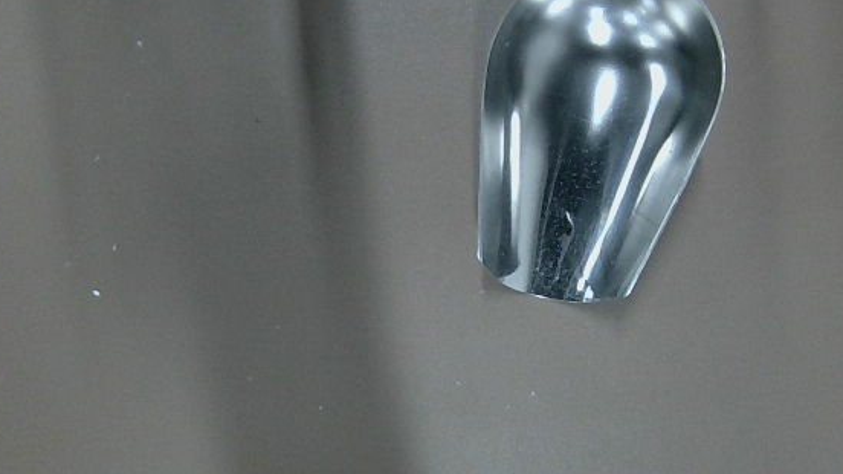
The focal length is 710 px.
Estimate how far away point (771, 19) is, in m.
0.324
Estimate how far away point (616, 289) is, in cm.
31.9
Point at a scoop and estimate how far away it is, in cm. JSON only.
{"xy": [603, 90], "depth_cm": 30.1}
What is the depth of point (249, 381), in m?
0.338
